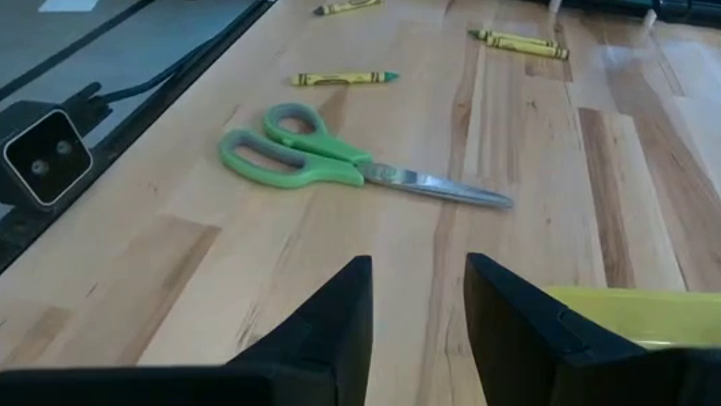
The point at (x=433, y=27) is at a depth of 17.7 inches.
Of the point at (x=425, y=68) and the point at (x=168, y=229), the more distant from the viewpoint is the point at (x=425, y=68).
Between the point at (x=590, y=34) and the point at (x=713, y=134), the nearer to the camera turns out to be the point at (x=713, y=134).
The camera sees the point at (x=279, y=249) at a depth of 9.7 inches.
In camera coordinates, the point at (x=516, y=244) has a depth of 10.0 inches.
